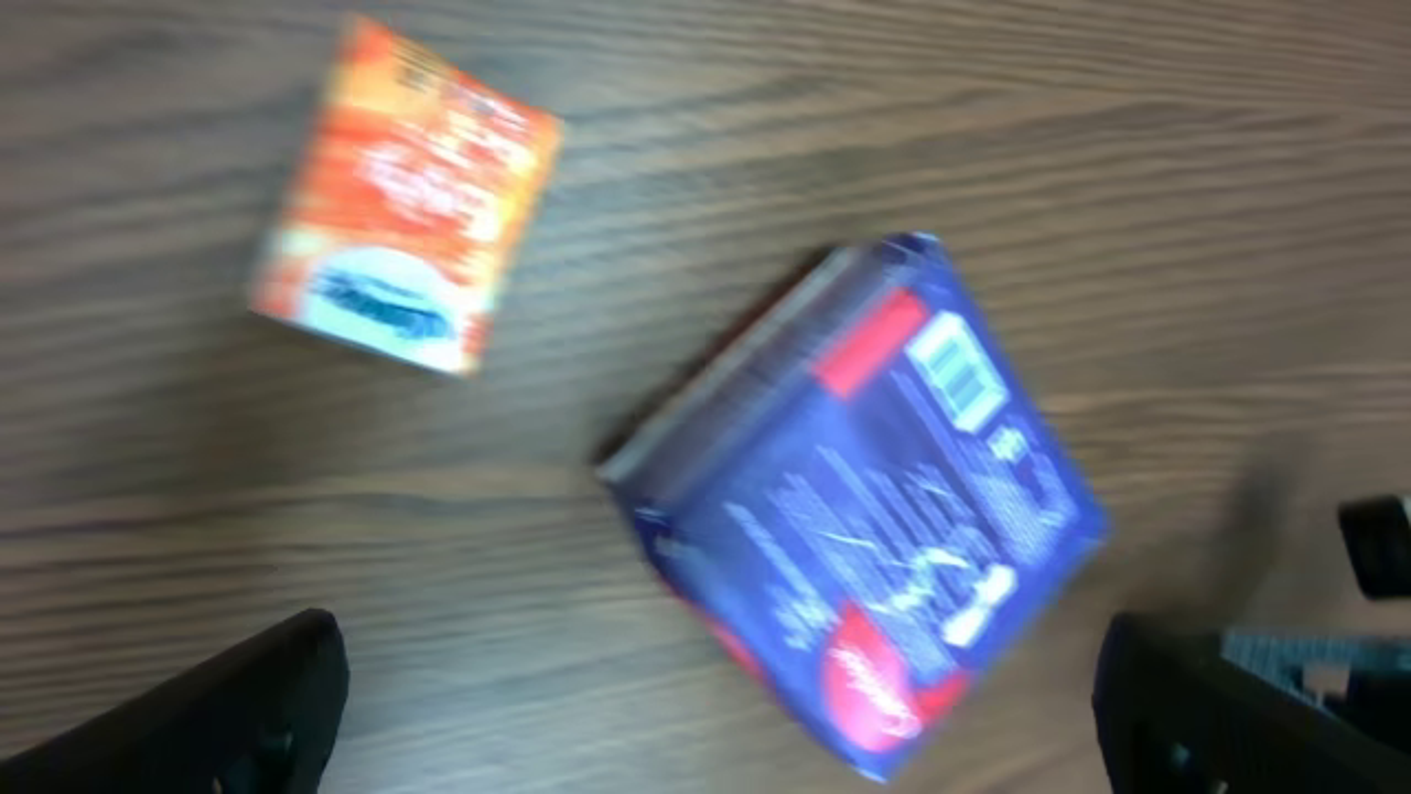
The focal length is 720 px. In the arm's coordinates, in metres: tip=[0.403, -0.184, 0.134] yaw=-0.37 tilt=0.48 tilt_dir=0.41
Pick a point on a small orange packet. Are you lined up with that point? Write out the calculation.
Small orange packet: at (428, 162)
Where the gripper would land: (549, 451)
Error right in the image ≈ -0.032 m
Error up in the image ≈ 0.081 m
Image right, in the arm's axes = (cos(yaw), sin(yaw)) = (cos(-0.37), sin(-0.37)) = (0.932, -0.362)
Image up, in the arm's axes = (-sin(yaw), cos(yaw)) = (0.362, 0.932)
Move = error right · image right + error up · image up = -0.032 · (0.932, -0.362) + 0.081 · (0.362, 0.932) = (-0.001, 0.087) m
Goal = tip + move = (0.403, -0.184) + (-0.001, 0.087) = (0.402, -0.097) m
Distance to move = √((-0.001)² + 0.087²) = 0.087 m
Lined up (within 0.02 m)? 0.087 ≥ 0.02, so no
